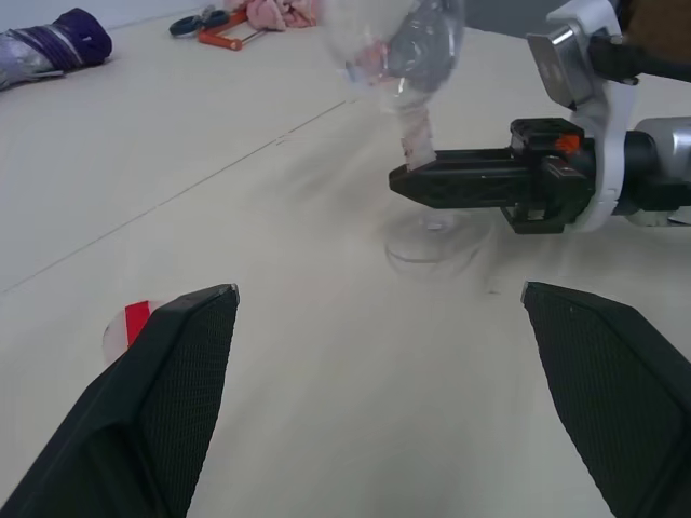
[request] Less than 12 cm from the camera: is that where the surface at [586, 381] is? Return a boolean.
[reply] True
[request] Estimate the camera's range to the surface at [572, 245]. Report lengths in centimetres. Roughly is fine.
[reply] Roughly 28 cm.
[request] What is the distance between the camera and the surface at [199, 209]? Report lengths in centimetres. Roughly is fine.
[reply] Roughly 30 cm.
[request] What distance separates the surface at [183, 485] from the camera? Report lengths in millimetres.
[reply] Roughly 69 mm.
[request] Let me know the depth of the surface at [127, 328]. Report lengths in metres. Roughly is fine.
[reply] Roughly 0.21 m.
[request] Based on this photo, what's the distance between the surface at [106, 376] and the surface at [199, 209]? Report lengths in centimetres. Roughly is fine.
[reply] Roughly 25 cm.
